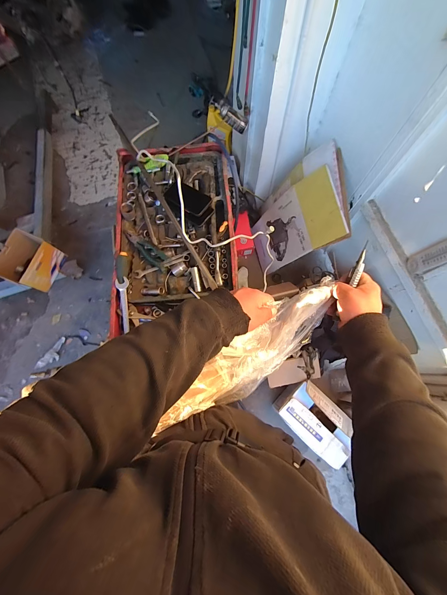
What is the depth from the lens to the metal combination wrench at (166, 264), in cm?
78.0
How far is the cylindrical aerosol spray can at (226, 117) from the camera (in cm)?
117.6
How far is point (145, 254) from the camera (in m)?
0.770
